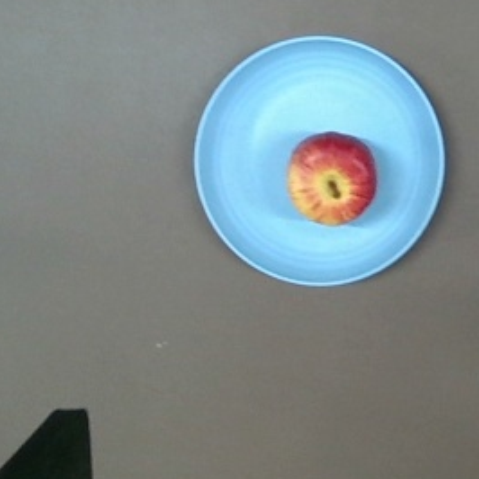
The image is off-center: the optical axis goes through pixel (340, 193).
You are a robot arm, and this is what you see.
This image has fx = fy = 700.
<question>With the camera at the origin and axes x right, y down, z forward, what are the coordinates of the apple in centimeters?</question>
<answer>(-0.6, -2.0, 51.5)</answer>
